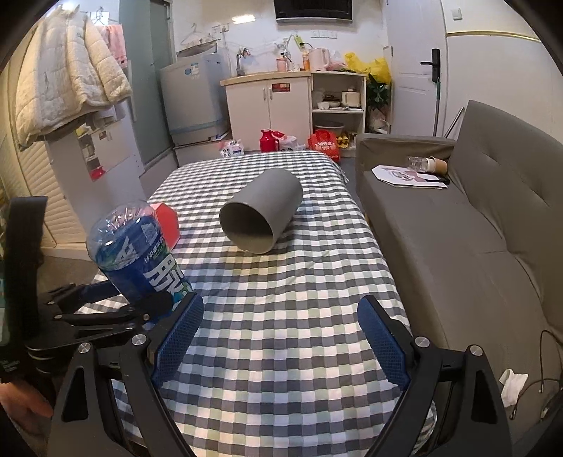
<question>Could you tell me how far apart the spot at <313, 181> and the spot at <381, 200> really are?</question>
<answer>~0.44 metres</answer>
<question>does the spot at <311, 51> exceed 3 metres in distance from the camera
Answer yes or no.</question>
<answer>No</answer>
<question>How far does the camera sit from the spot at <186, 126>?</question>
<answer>~1.60 metres</answer>
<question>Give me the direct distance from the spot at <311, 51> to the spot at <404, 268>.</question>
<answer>~1.89 metres</answer>
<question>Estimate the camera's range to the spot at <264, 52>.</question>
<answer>~1.51 metres</answer>
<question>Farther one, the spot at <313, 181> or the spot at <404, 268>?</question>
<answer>The spot at <404, 268></answer>
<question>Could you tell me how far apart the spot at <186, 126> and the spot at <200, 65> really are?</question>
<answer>~0.57 metres</answer>
